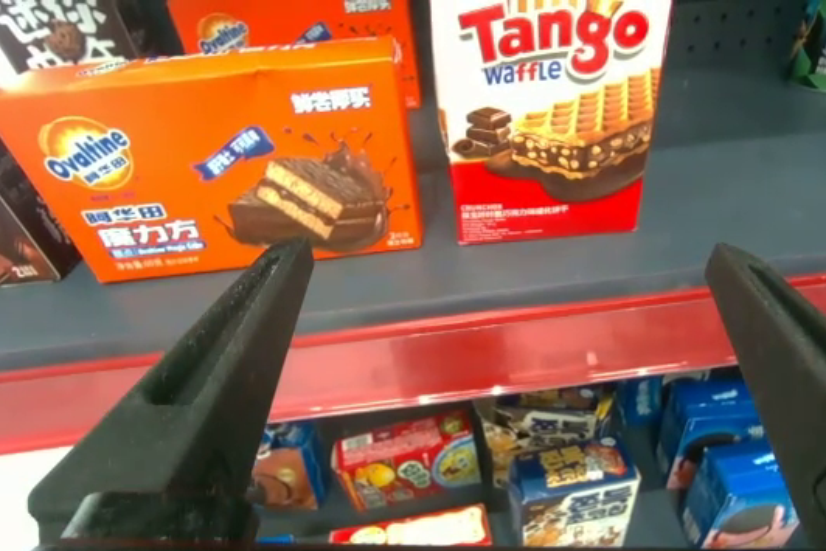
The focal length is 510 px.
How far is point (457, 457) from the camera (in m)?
0.57
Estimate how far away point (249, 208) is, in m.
0.26
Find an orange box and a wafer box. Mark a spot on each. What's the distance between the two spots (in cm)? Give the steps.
Orange box: at (201, 155), depth ≈ 23.6 cm
Wafer box: at (547, 62), depth ≈ 22.0 cm
Offset across the image ≈ 16.3 cm
Depth offset = 23.6 - 22.0 = 1.6 cm
Distance = √(offset across the image² + depth offset²) = √(16.3² + 1.6²) = 16.4 cm
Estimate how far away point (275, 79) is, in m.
0.22
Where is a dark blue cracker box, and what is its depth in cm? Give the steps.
Position in the image: (573, 480)
Edges: (510, 492), (635, 492)
Size in pixels = 635 - 510 = 125 px
True size ≈ 11.4 cm
Depth = focal length × true size / size in pixels = 510 × 11.4 / 125 = 46.5 cm
